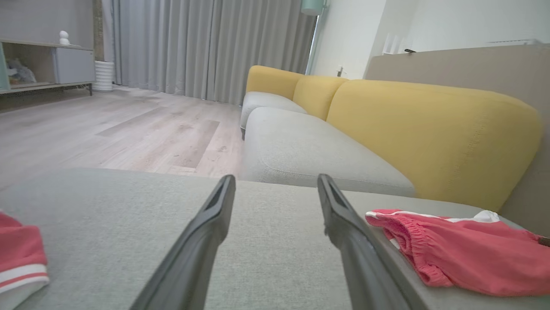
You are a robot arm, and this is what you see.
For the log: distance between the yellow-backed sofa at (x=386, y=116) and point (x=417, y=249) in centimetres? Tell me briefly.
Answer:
Close to 87 centimeters.
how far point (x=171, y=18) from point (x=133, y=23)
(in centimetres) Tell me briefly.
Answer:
roughly 54 centimeters
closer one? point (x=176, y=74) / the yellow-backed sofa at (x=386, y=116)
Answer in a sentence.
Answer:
That would be the yellow-backed sofa at (x=386, y=116).
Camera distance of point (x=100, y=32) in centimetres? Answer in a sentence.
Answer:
I'd say 241 centimeters.
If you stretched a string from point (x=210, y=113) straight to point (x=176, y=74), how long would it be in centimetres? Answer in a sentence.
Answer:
It comes to 125 centimeters.
